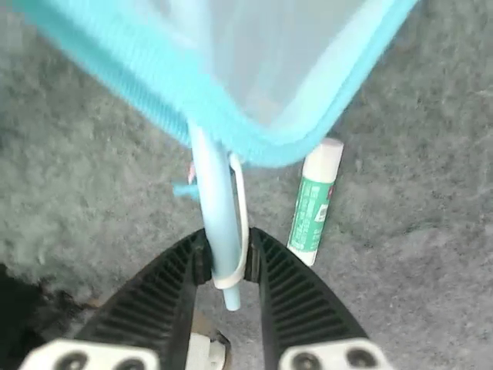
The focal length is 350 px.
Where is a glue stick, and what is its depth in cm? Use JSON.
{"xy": [320, 166], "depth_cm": 20.2}
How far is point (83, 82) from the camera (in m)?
0.198
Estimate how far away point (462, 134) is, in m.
0.207
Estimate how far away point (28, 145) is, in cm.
21.4
